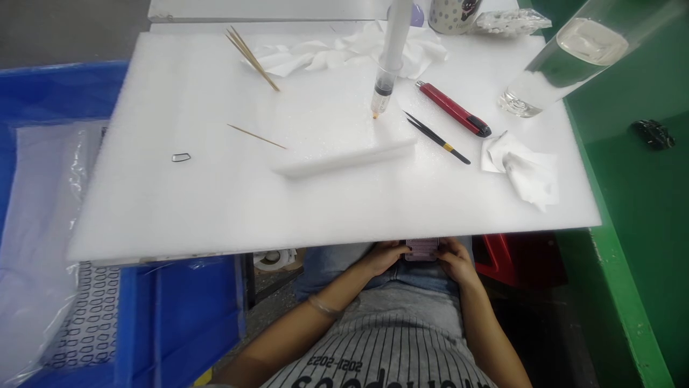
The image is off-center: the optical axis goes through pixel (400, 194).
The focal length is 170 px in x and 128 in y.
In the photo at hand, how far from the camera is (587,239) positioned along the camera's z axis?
9.94 inches

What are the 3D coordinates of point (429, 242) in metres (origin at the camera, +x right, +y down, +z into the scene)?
(0.060, 0.131, 0.348)

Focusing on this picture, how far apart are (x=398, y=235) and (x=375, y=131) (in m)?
0.15

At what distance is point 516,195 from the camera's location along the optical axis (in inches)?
8.33

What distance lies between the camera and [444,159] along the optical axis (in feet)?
0.71

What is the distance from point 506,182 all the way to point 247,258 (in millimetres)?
609

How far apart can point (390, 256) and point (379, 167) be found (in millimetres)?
207

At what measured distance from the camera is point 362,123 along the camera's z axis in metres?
0.17

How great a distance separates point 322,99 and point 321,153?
3.15 inches

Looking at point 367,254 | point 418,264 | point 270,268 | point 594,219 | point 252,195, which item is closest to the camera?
point 252,195

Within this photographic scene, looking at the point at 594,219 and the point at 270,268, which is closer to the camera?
the point at 594,219

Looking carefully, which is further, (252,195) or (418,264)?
(418,264)

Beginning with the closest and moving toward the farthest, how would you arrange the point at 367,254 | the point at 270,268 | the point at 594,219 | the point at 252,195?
the point at 252,195
the point at 594,219
the point at 367,254
the point at 270,268

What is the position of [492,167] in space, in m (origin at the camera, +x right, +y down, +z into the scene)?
(0.115, -0.043, 0.215)

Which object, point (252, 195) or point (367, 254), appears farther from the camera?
point (367, 254)

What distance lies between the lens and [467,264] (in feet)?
1.00

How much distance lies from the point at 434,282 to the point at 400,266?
7.3cm

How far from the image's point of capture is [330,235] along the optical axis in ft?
0.63

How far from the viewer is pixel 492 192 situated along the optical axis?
210mm

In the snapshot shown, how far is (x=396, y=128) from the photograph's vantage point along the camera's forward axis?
17.8 cm

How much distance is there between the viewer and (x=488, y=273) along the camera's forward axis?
599 millimetres

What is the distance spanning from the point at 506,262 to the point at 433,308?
14.30 inches

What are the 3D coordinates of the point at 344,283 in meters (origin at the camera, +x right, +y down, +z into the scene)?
(-0.093, 0.198, 0.284)
